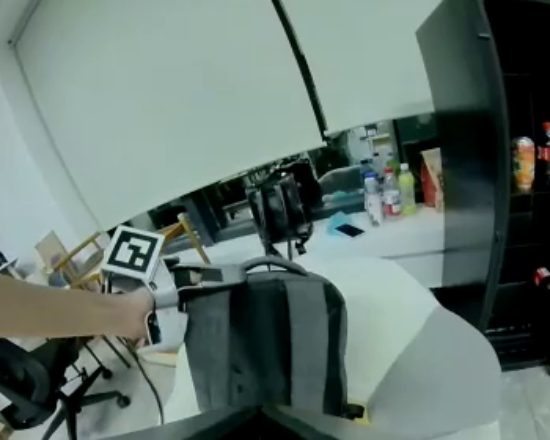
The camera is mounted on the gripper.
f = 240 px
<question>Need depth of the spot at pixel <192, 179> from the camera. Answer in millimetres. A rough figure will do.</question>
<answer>1258 mm</answer>
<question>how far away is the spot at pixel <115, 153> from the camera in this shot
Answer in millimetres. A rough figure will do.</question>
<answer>1311 mm</answer>
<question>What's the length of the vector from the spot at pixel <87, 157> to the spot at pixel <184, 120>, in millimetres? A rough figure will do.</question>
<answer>843 mm</answer>
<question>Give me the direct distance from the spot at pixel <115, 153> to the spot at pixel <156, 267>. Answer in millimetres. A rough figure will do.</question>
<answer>1418 mm</answer>
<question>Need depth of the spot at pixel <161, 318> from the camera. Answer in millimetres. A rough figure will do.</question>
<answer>247 mm</answer>
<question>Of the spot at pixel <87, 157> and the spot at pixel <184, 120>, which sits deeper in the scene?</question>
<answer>the spot at pixel <87, 157></answer>
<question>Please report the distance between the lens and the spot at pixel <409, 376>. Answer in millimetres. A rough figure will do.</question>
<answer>419 mm</answer>
